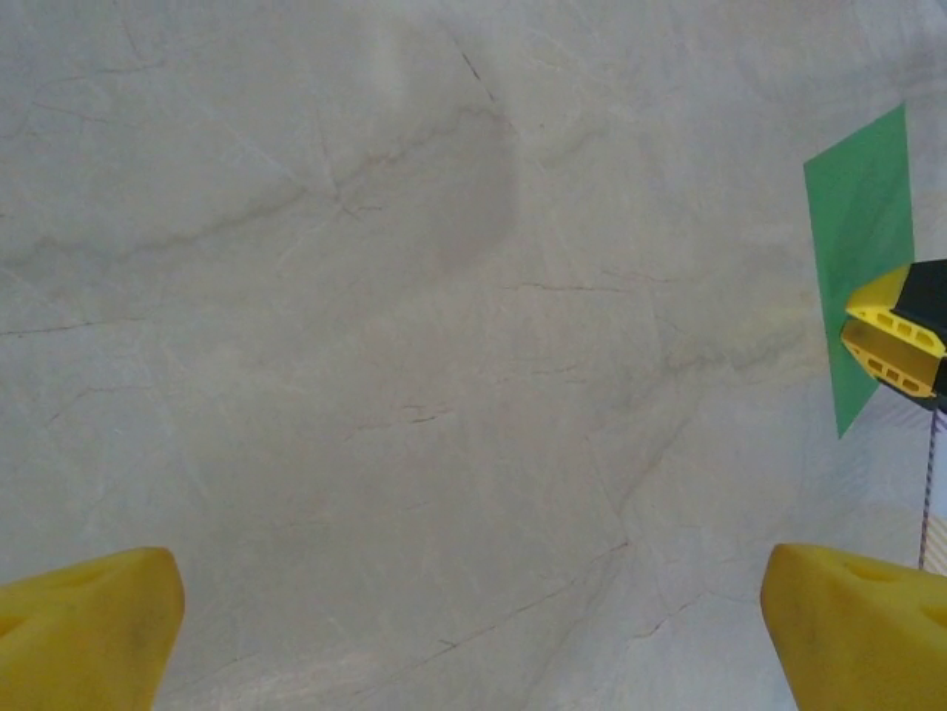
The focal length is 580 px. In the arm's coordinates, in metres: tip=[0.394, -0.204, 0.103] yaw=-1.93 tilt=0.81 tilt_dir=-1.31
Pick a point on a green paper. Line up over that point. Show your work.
Green paper: pixel (855, 181)
Going straight down, the gripper lands at: (270, 486)
Error right in the image ≈ 0.414 m
Error up in the image ≈ 0.149 m
Image right, in the arm's axes = (cos(yaw), sin(yaw)) = (cos(-1.93), sin(-1.93)) = (-0.352, -0.936)
Image up, in the arm's axes = (-sin(yaw), cos(yaw)) = (0.936, -0.352)
Move = error right × image right + error up × image up = 0.414 × (-0.352, -0.936) + 0.149 × (0.936, -0.352) = (-0.006, -0.440) m
New position = tip + move = (0.394, -0.204) + (-0.006, -0.440) = (0.388, -0.644) m
Distance to move = √((-0.006)² + (-0.440)²) = 0.440 m
Already lined up (within 0.02 m)? 0.440 ≥ 0.02, so no
